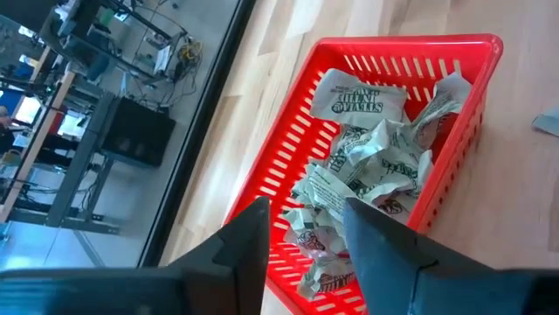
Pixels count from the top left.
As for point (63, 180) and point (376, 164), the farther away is point (63, 180).
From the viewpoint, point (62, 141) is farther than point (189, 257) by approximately 248.3 centimetres.
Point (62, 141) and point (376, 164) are 314.6 centimetres apart.
